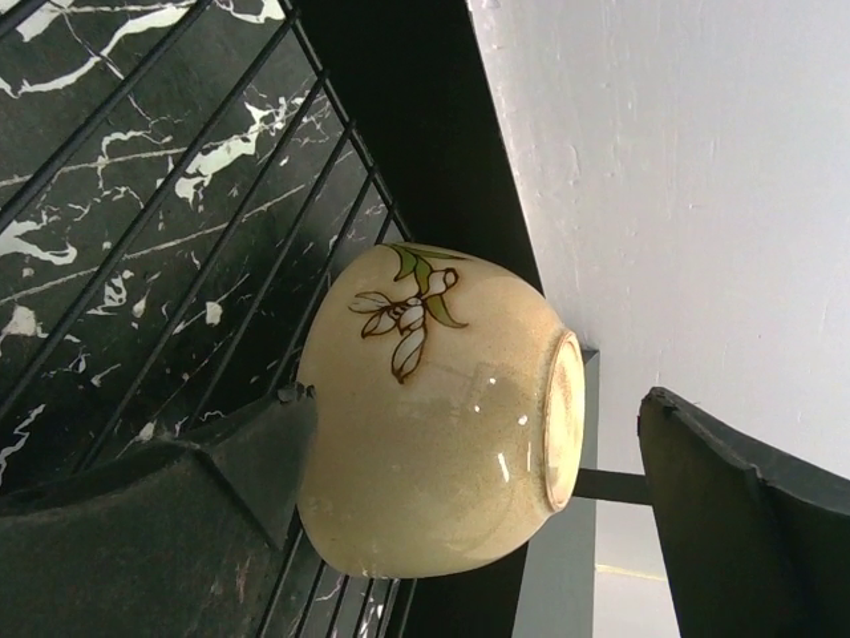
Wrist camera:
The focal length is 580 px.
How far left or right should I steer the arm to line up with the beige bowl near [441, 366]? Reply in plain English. It comes to 0.3 inches left.
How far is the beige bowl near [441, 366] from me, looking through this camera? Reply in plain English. 5.7 inches, roughly.
